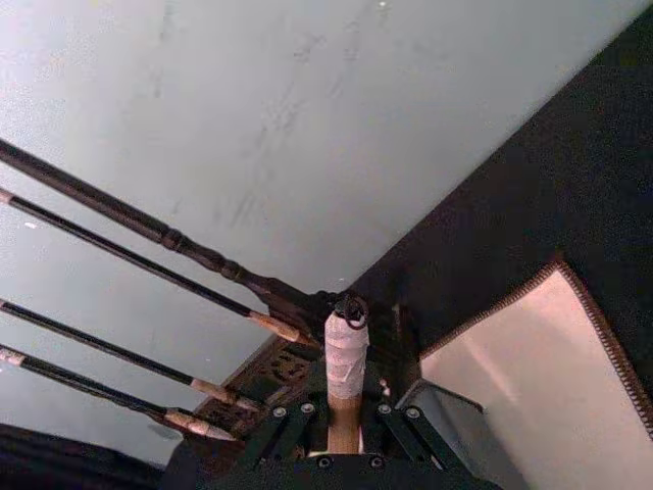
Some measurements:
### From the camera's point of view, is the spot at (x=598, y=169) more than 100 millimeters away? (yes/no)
yes

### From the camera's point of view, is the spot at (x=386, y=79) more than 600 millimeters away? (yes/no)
no

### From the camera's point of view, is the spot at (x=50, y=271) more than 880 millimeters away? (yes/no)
no

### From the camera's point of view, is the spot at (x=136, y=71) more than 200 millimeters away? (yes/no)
yes

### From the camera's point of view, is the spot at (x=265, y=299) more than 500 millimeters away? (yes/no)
no

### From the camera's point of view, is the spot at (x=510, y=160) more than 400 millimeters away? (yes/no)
no

